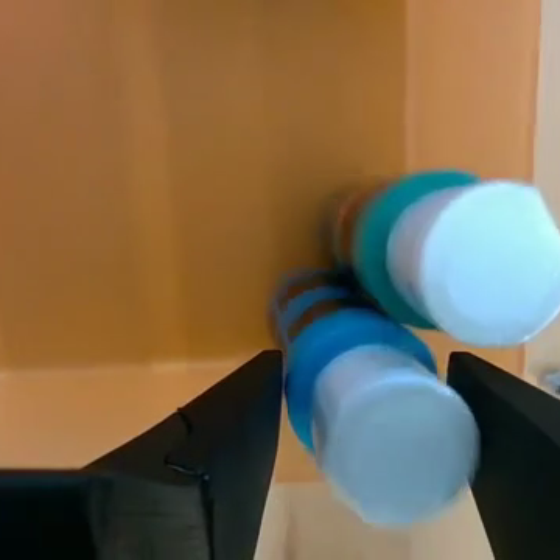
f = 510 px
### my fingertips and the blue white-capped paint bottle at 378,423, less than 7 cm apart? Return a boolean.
True

